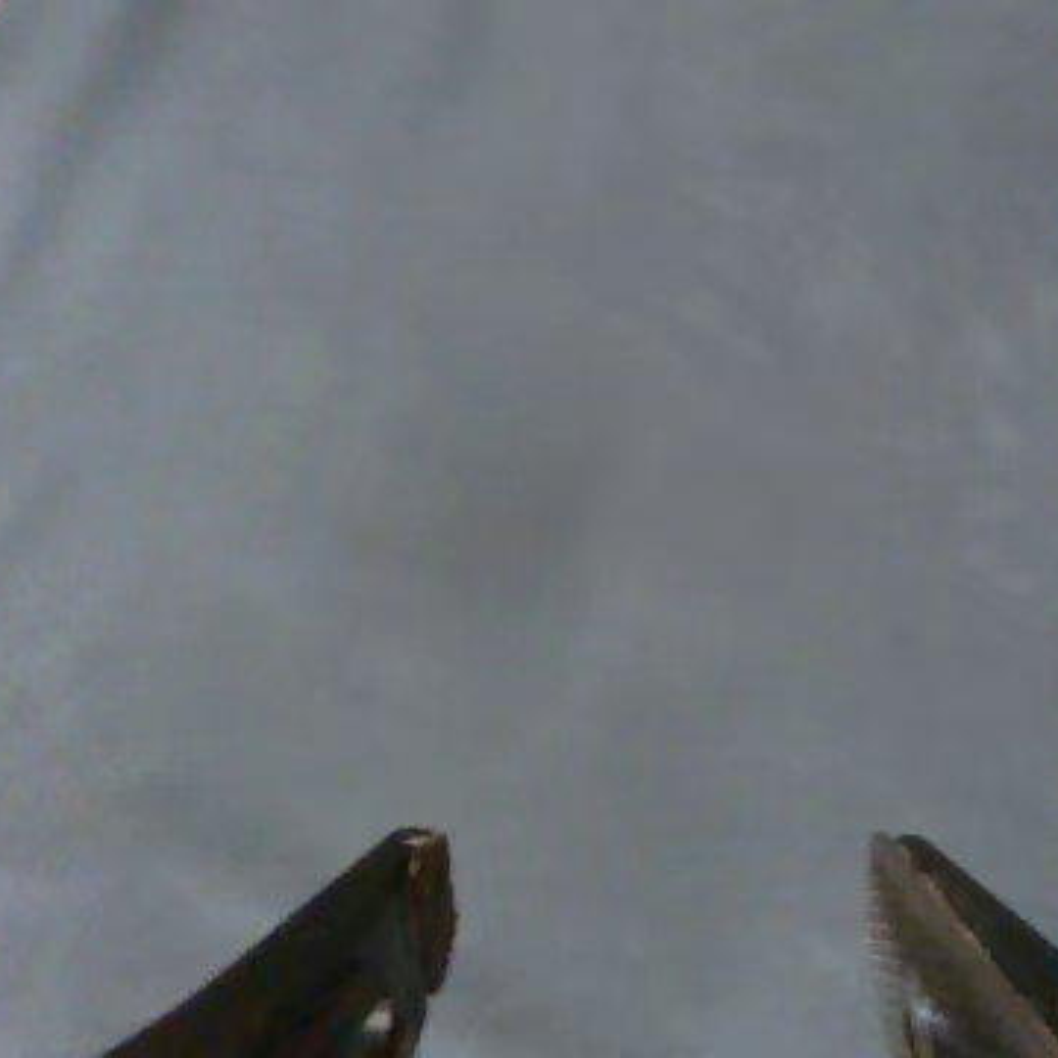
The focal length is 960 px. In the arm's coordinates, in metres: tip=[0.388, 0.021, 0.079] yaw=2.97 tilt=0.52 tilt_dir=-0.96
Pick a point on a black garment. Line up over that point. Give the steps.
Black garment: at (650, 439)
Where the gripper would land: (838, 683)
Offset right in the image ~ -0.038 m
Offset up in the image ~ 0.045 m
Image right, in the arm's axes = (cos(yaw), sin(yaw)) = (cos(2.97), sin(2.97)) = (-0.985, 0.171)
Image up, in the arm's axes = (-sin(yaw), cos(yaw)) = (-0.171, -0.985)
Move = offset right * image right + offset up * image up = -0.038 * (-0.985, 0.171) + 0.045 * (-0.171, -0.985) = (0.030, -0.051) m
Target = tip + move = (0.388, 0.021) + (0.030, -0.051) = (0.418, -0.030) m
Length of the move = sqrt(0.030**2 + (-0.051)**2) = 0.059 m
Lined up to begin with (within 0.02 m)? 0.059 >= 0.02, so no
